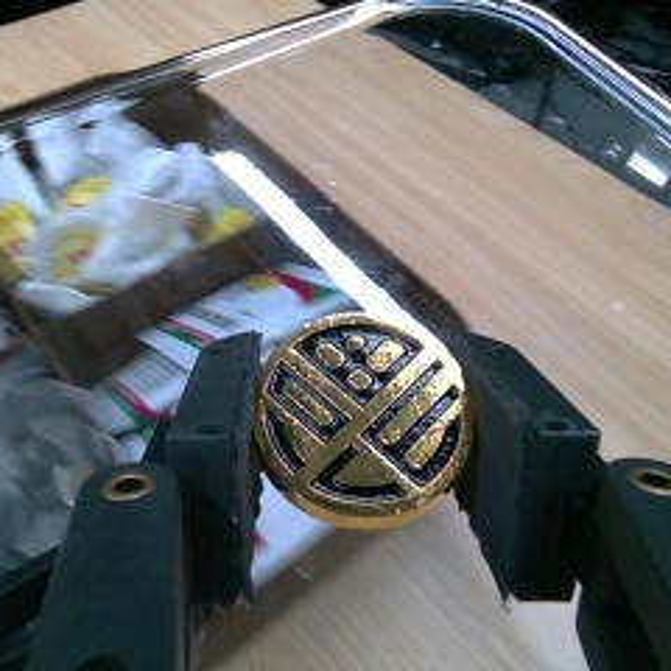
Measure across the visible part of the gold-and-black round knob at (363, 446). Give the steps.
Real size ≈ 3.2 cm
Edge pixels: (363, 314), (363, 527)
Size in pixels = 527 - 314 = 213 px
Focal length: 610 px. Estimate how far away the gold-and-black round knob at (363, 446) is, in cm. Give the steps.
Depth = focal length * real size / size in pixels = 610 * 3.2 / 213 = 9.2 cm
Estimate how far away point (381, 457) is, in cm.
8.5
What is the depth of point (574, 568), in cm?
7.4
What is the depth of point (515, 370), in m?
0.086
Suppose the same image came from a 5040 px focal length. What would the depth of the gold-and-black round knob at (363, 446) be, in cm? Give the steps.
Depth = focal length * real size / size in pixels = 5040 * 3.2 / 213 = 75.7 cm
